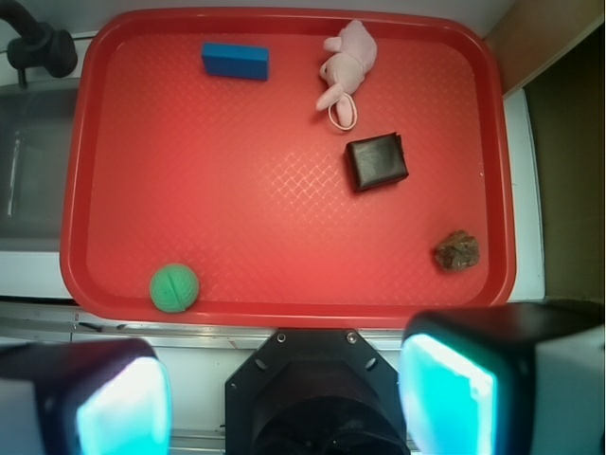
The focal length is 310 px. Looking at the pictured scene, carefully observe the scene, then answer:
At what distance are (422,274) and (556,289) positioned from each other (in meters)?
0.136

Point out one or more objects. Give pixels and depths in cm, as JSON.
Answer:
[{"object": "black block", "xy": [378, 161], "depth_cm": 27.5}, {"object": "blue block", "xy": [236, 60], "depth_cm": 27.8}, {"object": "pink plush toy", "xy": [344, 58], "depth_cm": 27.9}, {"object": "red tray", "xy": [285, 317], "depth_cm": 26.3}, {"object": "rock", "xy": [456, 250], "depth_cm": 26.8}, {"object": "green ball", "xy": [174, 285], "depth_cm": 24.9}]

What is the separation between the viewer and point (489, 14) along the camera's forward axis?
0.284 metres

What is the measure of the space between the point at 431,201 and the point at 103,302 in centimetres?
31.3

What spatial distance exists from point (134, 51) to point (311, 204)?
234mm

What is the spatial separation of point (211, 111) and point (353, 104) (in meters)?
0.134

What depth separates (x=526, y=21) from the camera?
0.824ft

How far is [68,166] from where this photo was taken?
0.274 metres

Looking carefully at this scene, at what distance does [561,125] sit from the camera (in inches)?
10.95

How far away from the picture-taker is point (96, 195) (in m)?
0.286

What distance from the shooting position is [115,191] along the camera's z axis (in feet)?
0.940

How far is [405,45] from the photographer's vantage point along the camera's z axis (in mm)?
309

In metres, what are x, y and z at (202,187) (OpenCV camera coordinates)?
(-0.079, -0.042, 0.289)

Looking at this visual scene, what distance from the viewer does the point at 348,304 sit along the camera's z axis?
0.283 m

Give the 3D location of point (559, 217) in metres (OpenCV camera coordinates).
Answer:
(0.265, -0.014, 0.284)
